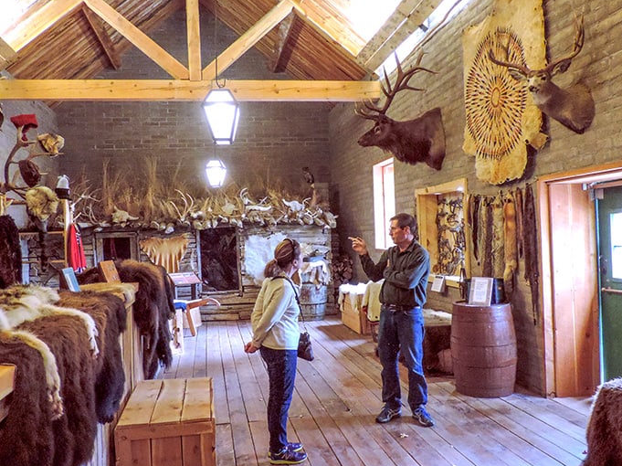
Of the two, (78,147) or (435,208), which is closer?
(435,208)

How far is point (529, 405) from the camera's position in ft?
14.3

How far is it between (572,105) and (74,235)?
5.01m

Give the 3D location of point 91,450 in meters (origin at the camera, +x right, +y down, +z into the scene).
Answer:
(-0.75, 0.74, 1.79)

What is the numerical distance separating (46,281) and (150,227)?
192cm

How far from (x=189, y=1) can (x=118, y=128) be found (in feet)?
15.0

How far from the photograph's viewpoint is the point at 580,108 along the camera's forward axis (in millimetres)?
3899

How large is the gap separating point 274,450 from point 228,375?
93.8 inches

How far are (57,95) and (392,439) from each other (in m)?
6.18

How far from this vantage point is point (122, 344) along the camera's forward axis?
3209mm

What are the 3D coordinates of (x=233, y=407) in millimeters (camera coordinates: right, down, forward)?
(-676, 1522, 4551)

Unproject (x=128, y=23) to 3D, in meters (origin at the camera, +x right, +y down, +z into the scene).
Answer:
(-2.69, -3.08, 7.72)

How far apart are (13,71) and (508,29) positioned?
22.7 feet

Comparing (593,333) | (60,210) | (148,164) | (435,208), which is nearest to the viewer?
(593,333)

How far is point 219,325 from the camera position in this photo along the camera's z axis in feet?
29.7

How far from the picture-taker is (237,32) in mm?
11535

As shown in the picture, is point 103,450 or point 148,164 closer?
point 103,450

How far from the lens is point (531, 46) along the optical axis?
4385 mm

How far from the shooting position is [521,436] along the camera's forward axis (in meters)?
3.72

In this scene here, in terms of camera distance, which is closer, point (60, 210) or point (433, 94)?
point (433, 94)

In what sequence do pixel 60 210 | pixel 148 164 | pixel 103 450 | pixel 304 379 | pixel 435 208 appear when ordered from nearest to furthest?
pixel 103 450, pixel 304 379, pixel 435 208, pixel 60 210, pixel 148 164

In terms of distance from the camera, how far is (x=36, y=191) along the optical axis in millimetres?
5313

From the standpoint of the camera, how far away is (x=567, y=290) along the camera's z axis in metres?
4.52
